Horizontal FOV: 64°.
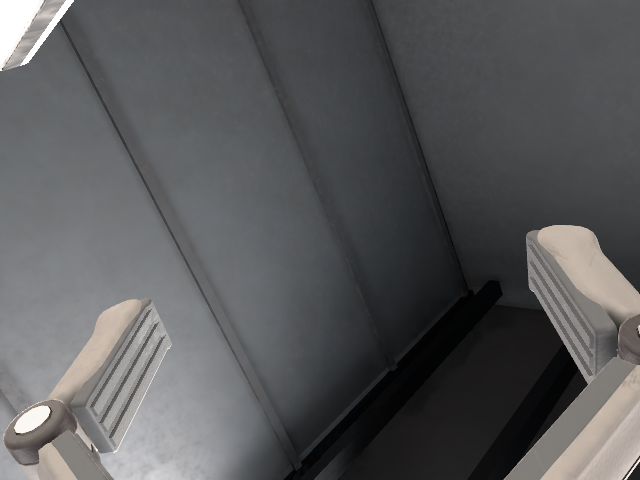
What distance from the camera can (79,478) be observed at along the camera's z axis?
8.5cm

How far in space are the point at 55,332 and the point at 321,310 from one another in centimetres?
187.0

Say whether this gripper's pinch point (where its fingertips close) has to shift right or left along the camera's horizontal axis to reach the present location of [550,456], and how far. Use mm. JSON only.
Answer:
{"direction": "right", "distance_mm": 27}

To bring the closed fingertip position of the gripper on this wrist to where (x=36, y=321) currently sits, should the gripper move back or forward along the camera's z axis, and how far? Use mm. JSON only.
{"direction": "forward", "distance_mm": 2614}

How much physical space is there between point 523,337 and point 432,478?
1.583 metres

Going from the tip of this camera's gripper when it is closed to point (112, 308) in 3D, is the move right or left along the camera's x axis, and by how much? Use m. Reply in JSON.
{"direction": "left", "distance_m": 0.056}

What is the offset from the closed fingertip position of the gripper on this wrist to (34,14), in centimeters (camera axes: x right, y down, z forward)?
(-40.5, -32.9, 59.6)

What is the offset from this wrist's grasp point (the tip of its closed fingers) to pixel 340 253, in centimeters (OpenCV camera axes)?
(16.0, 9.5, 397.6)

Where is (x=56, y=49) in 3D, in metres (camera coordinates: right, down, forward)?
(-1.430, -1.034, 2.799)

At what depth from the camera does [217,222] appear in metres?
3.416

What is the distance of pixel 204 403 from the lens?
3362 millimetres

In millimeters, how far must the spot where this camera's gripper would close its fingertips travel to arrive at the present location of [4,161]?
3025

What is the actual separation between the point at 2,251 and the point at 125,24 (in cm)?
146.4

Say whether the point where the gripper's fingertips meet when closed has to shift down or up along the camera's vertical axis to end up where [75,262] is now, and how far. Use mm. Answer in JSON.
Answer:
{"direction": "down", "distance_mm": 113}

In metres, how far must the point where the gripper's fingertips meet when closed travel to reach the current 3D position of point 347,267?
4.035

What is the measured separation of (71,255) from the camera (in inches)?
112.22

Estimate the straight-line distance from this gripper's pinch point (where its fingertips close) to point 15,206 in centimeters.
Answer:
300.9

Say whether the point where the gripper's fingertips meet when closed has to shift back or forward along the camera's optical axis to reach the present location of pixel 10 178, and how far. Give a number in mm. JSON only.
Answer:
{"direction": "forward", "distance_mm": 2535}

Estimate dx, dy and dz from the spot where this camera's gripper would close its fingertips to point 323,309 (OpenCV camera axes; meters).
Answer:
(0.024, 0.526, 3.867)

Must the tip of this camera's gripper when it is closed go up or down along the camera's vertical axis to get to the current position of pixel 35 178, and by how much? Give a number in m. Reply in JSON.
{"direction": "up", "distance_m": 0.339}
